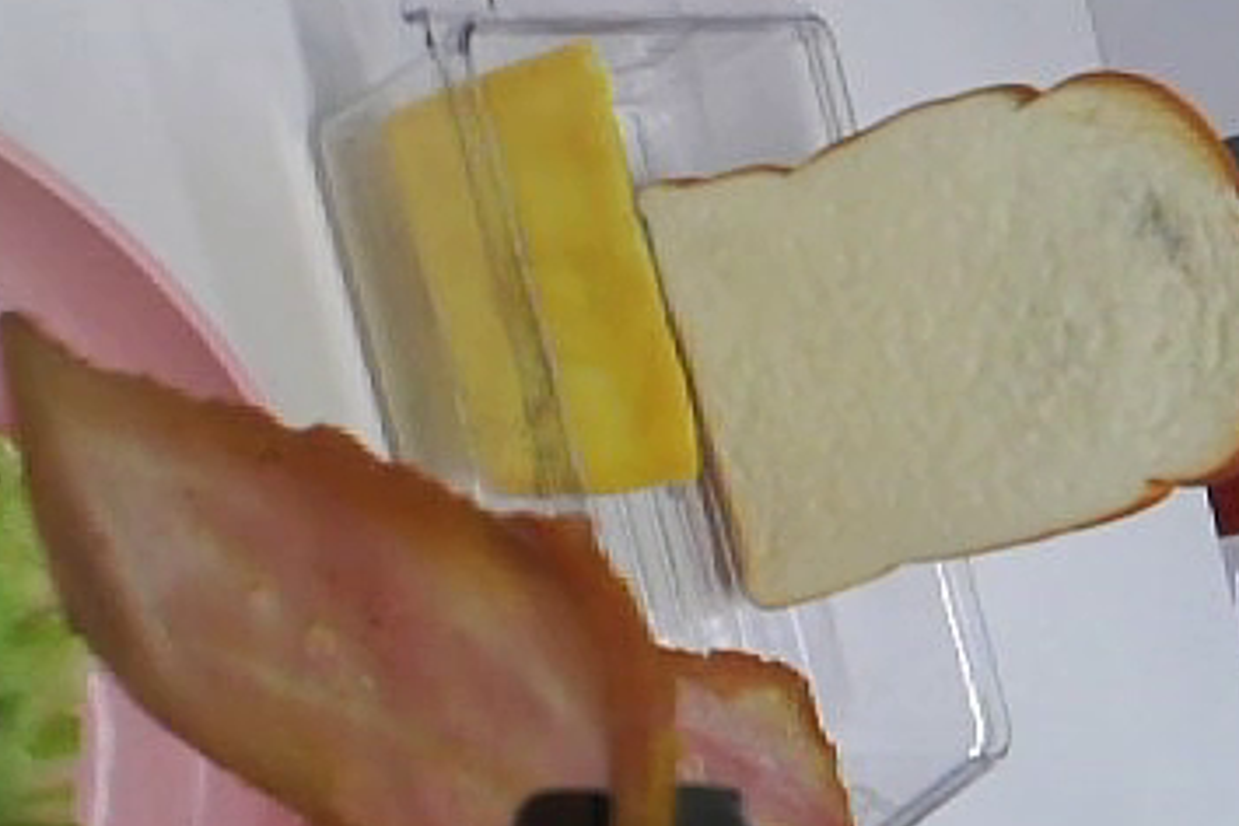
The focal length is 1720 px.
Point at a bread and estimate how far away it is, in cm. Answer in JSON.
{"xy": [974, 327], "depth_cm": 38.6}
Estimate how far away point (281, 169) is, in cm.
34.3
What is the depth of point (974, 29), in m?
0.58
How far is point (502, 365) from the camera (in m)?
0.32
